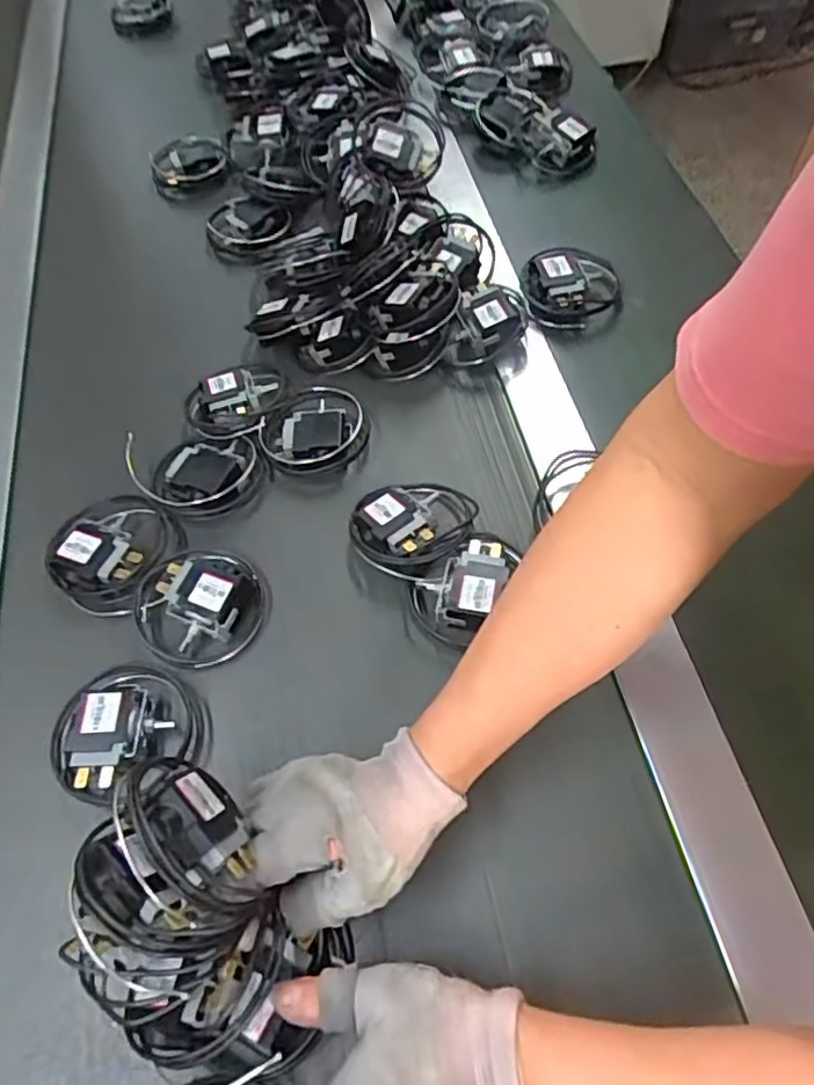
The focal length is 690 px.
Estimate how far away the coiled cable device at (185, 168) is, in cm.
73.9
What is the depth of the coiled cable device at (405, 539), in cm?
47.5
